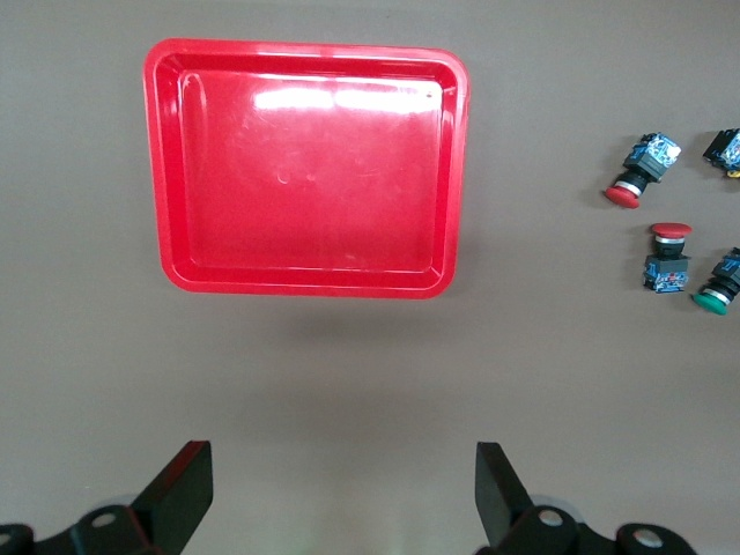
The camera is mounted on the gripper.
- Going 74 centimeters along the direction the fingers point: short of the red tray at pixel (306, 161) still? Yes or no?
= No
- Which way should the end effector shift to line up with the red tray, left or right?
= left
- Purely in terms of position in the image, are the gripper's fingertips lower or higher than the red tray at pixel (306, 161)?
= Lower
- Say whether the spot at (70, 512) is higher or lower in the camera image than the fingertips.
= Lower
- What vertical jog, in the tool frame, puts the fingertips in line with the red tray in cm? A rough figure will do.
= up 17
